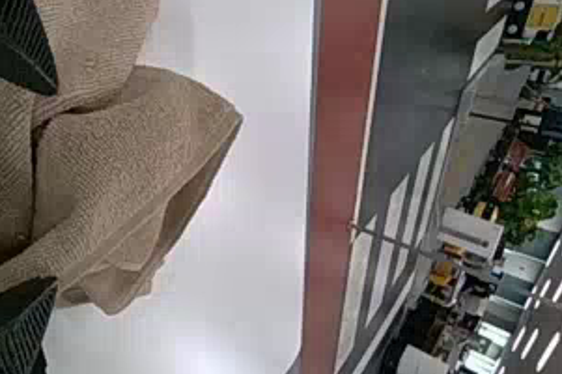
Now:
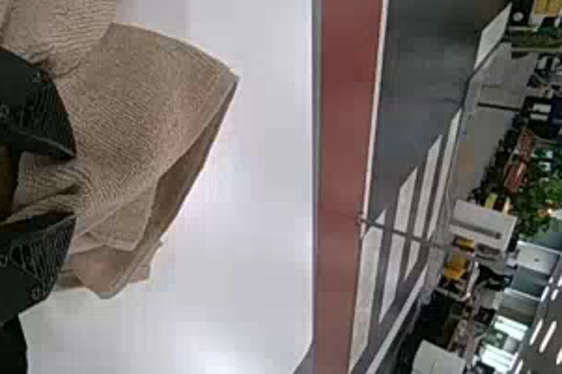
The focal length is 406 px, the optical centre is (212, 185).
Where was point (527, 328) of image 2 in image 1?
[510, 335]
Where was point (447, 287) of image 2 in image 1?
[433, 292]
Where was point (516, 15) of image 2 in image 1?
[510, 28]
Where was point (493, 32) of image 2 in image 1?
[488, 44]
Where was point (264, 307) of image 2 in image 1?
[256, 317]
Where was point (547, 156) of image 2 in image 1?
[536, 167]
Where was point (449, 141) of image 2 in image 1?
[441, 148]
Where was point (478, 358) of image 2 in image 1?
[462, 363]
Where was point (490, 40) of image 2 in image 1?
[484, 51]
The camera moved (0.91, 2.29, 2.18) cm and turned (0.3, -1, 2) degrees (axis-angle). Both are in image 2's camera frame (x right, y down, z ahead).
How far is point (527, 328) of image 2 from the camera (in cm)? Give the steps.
In image 1: (510, 335)
Lens distortion: small
Without the rotation = (510, 335) rotated by (-0.3, 1, -2) degrees = (527, 329)
Parallax in y = 329 − 328 = 1 px, too small to triangulate
Depth by eye ≈ 788.6 cm
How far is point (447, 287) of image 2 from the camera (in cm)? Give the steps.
In image 1: (433, 292)
Lens distortion: small
Without the rotation = (433, 292) rotated by (-0.3, 1, -2) degrees = (446, 287)
Parallax in x = 446 − 447 = -1 px, too small to triangulate
Depth by eye ≈ 783.4 cm
